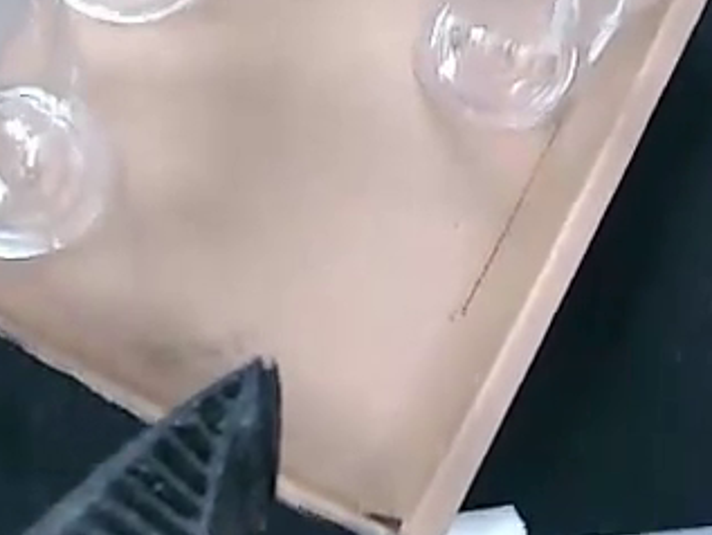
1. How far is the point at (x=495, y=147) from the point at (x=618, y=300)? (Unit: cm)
approximately 4.4 cm
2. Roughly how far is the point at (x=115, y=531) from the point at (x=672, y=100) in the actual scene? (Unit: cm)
approximately 18.3 cm
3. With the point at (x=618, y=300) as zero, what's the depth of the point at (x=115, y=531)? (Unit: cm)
approximately -13.0 cm
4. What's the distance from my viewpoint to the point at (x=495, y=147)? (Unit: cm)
approximately 23.0 cm
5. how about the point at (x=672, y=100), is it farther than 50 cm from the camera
no
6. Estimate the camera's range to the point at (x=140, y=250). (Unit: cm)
approximately 22.0 cm
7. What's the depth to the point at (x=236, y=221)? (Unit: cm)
approximately 22.2 cm
